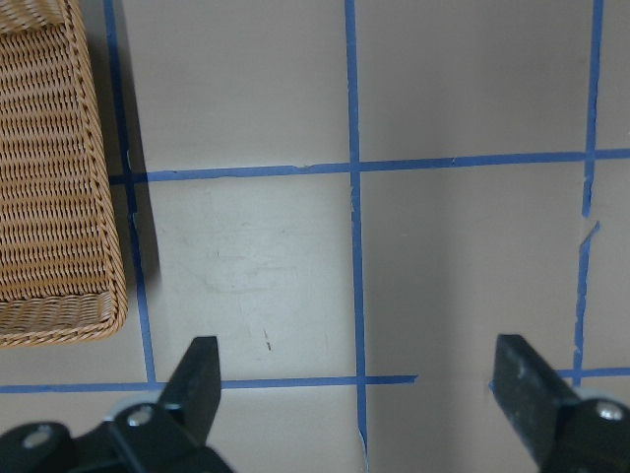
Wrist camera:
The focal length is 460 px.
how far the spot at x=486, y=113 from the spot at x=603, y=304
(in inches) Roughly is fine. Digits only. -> 9
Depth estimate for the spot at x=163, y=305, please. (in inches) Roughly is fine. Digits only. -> 20
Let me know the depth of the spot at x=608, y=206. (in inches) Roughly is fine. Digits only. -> 19
